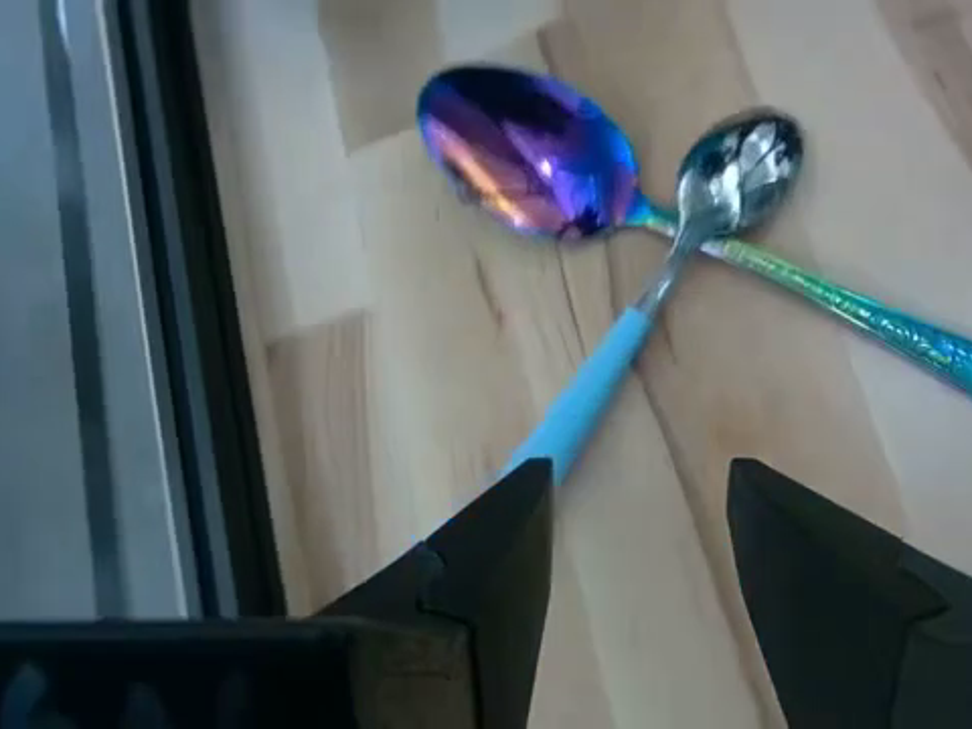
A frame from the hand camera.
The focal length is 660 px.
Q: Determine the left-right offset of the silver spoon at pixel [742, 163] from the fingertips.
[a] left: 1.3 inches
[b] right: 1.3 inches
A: [b] right: 1.3 inches
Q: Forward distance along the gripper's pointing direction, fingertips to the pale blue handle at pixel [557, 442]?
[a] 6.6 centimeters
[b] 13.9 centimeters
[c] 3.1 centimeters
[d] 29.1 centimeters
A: [a] 6.6 centimeters
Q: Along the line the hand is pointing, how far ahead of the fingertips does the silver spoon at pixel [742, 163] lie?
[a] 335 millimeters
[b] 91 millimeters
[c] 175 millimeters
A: [b] 91 millimeters
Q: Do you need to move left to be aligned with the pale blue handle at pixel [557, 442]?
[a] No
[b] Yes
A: [b] Yes
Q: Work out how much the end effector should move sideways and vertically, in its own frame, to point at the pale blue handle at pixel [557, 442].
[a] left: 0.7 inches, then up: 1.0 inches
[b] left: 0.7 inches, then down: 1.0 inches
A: [b] left: 0.7 inches, then down: 1.0 inches
